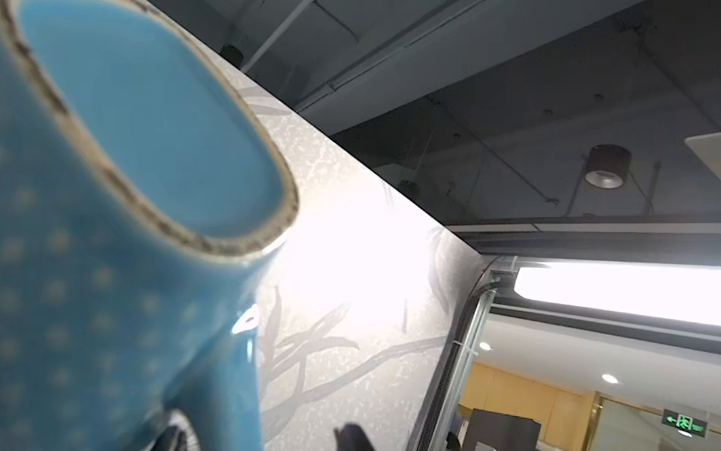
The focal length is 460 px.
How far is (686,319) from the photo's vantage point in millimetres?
697

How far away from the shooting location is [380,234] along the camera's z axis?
0.86 metres

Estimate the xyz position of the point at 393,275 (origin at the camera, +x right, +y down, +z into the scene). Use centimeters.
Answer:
(4.9, 8.2, 87.3)

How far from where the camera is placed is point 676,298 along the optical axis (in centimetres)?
71.1

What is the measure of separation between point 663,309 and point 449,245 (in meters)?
0.33

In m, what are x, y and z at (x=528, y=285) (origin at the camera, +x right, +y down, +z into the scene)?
(0.270, 0.091, 0.871)

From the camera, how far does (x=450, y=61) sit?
106.61 inches

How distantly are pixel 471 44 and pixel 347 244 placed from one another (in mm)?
2057

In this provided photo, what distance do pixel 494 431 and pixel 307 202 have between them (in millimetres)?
496

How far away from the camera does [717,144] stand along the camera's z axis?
2.14 meters

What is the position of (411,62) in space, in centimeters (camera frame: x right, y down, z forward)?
(28.0, -92.5, 281.6)

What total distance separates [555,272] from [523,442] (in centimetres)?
25.2

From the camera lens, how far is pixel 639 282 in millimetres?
751

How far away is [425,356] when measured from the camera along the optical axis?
0.91 m

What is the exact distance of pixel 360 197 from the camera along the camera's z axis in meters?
0.83

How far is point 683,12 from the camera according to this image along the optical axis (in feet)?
8.37
